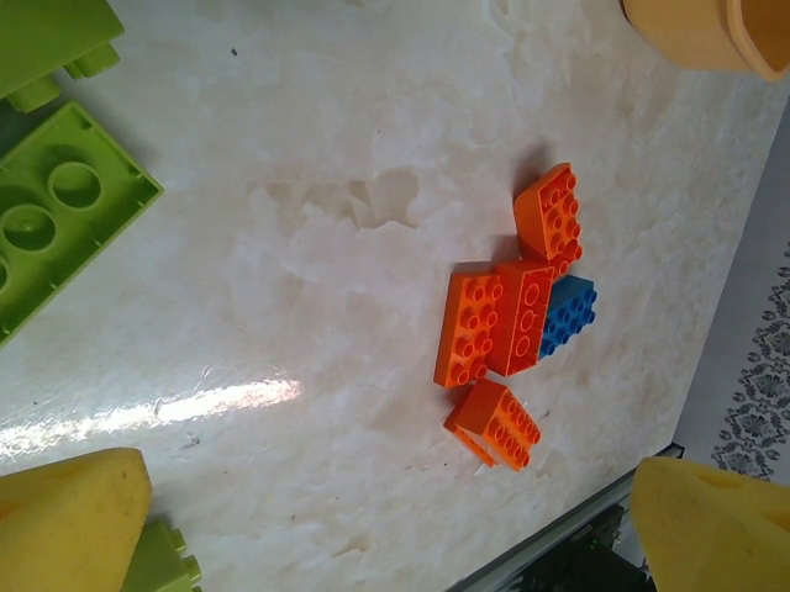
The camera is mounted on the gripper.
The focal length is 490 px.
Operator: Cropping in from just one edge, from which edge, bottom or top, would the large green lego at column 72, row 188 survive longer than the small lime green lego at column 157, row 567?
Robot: bottom
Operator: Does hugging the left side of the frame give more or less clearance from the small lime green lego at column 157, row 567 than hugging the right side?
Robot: less
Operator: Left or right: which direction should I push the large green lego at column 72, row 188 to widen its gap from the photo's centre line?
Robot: left
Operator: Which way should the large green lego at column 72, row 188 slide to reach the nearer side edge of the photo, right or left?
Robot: left
